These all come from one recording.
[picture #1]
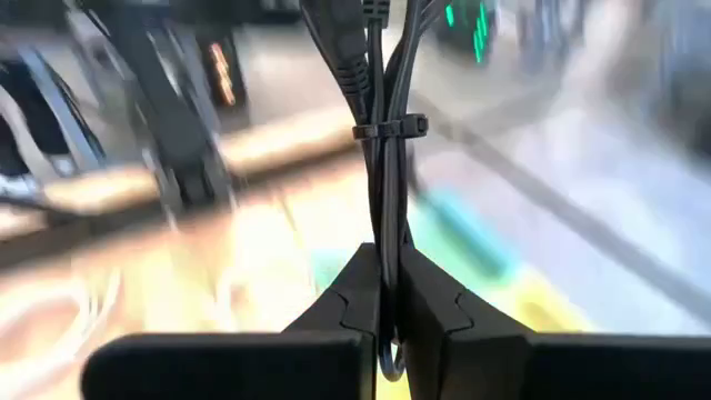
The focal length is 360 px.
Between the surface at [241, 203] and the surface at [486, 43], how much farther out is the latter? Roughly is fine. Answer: 272 cm
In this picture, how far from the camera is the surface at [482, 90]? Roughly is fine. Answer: 280 cm
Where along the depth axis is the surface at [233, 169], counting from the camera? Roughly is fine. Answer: 72 cm
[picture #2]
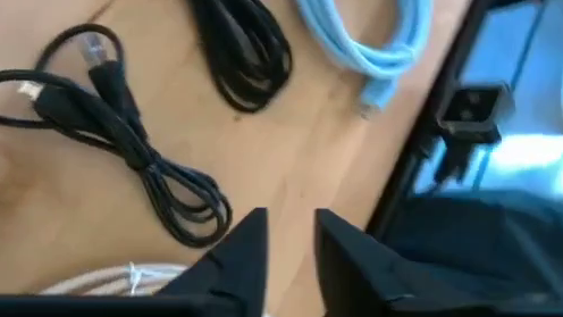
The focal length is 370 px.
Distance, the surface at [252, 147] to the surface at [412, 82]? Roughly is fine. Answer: 17 cm
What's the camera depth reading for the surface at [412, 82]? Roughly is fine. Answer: 32 cm
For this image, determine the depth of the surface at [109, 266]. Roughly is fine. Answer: 18 cm
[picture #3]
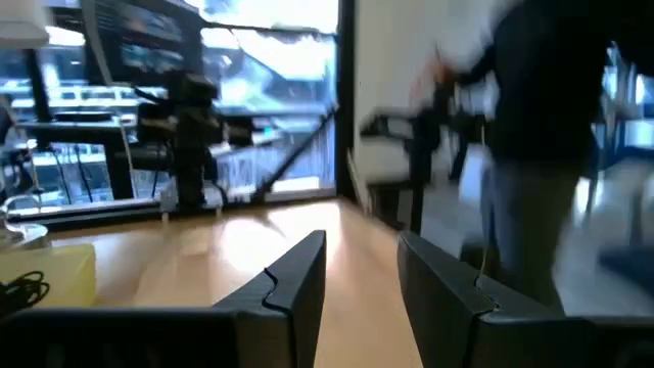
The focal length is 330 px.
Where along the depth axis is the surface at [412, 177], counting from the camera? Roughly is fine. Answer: 91 cm
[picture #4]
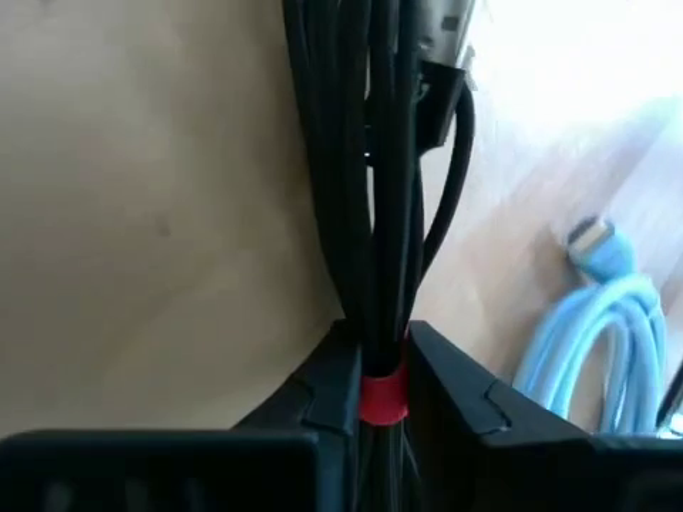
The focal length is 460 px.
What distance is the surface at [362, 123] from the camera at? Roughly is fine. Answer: 9 cm
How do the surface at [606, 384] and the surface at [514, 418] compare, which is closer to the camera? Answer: the surface at [514, 418]
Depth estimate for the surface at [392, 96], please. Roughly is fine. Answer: 9 cm
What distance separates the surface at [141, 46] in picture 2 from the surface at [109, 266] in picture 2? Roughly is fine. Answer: 11 cm
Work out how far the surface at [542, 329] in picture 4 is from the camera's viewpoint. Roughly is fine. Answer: 20 cm
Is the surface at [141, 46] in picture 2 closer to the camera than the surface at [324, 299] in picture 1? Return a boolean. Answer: false
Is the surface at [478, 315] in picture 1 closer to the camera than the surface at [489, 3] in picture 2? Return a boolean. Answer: true
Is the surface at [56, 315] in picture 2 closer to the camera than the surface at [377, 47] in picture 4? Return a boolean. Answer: true
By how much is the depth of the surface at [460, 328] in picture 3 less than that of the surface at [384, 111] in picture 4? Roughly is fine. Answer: 3 cm
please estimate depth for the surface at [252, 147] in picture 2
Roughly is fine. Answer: 22 cm
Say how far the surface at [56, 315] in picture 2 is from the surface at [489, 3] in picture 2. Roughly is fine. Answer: 46 cm
